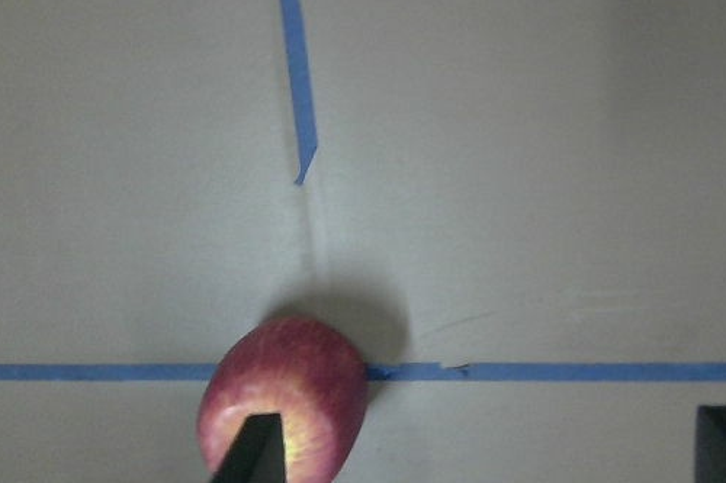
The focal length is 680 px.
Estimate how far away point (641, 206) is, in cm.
30.1
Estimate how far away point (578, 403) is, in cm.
32.7
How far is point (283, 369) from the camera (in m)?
0.294
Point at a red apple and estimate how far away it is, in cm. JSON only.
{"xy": [295, 369], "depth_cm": 29.5}
